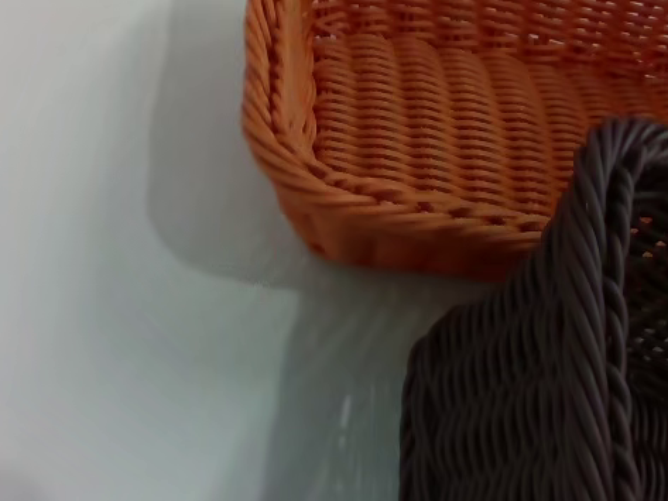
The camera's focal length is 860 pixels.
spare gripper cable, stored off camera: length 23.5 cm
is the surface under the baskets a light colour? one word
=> Yes
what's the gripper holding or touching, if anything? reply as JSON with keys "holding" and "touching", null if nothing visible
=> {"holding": null, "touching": null}
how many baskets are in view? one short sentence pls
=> There are two baskets in view.
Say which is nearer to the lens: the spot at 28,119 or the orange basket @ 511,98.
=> spot at 28,119
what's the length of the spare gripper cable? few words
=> 23.5 cm
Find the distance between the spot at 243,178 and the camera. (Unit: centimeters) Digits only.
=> 35.9
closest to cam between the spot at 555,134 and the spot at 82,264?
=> spot at 82,264
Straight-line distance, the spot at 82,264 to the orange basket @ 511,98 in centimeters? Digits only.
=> 21.6
